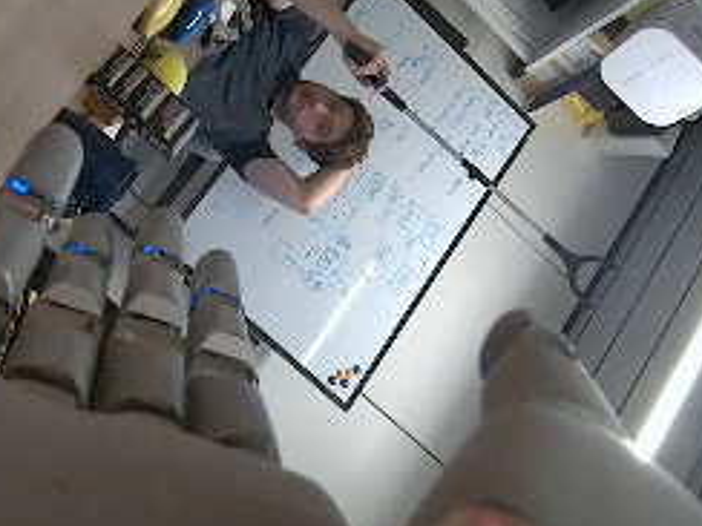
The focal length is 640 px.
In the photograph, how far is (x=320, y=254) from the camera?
2.08 metres

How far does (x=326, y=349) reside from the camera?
2082 millimetres

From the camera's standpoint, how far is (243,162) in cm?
179.2

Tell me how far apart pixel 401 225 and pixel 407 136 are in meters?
0.28

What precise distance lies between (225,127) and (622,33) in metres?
1.28

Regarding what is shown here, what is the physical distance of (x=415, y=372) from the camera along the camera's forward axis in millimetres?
2426

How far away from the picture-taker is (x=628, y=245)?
8.742ft

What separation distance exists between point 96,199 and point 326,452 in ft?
5.96

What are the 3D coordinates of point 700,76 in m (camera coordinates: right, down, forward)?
(0.973, -0.492, 1.970)

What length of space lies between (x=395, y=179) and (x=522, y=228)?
2.179 ft

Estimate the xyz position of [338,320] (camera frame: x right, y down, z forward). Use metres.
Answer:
(-0.057, 0.175, 2.098)

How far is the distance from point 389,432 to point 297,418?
1.175 feet

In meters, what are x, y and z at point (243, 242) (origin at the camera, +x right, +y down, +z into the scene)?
(-0.353, -0.059, 1.985)

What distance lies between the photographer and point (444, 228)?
2.25m

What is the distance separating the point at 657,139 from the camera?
2562 mm

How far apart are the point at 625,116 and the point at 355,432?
1.48m

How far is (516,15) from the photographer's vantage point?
7.659 feet

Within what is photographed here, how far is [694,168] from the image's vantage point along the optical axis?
8.774 ft
